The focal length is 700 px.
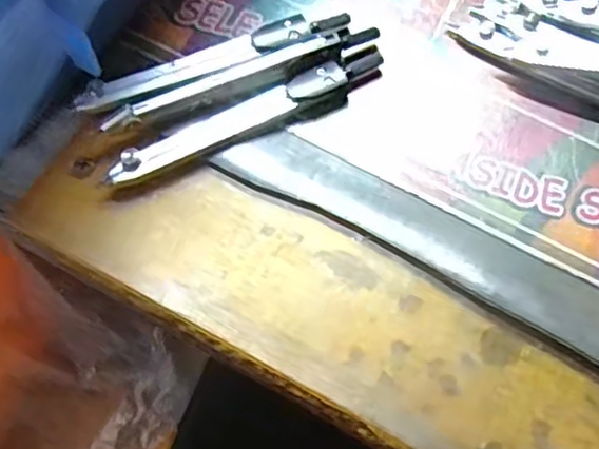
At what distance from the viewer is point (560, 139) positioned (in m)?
0.27

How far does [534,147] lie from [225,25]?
0.14m

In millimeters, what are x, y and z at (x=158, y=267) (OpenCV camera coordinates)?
(-49, 15, 246)

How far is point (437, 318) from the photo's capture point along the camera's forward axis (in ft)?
0.77

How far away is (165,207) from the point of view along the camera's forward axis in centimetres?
25.7

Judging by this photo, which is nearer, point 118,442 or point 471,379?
point 471,379

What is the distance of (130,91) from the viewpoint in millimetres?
271

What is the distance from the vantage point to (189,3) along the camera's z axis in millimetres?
297

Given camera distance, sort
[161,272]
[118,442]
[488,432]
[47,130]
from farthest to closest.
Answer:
1. [118,442]
2. [47,130]
3. [161,272]
4. [488,432]

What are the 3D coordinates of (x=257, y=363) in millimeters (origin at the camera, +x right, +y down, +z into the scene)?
(-14, 46, 234)

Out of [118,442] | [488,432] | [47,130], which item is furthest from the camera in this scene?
[118,442]

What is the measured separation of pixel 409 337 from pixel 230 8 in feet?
0.52

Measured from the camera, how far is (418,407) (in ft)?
0.73

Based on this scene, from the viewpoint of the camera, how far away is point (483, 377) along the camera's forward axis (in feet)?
0.74

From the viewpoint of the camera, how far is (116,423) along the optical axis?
0.57 meters

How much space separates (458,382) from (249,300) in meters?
0.07

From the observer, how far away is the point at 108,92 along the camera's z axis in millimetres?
271

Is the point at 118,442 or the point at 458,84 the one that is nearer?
the point at 458,84

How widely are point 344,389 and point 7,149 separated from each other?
0.15 meters

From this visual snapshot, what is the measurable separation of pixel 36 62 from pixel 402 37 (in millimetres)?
141

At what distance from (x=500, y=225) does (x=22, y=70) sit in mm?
174

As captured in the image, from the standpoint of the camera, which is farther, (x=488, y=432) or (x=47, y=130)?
(x=47, y=130)

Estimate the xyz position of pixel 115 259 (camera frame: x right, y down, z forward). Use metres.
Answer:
(-0.064, 0.012, 0.245)
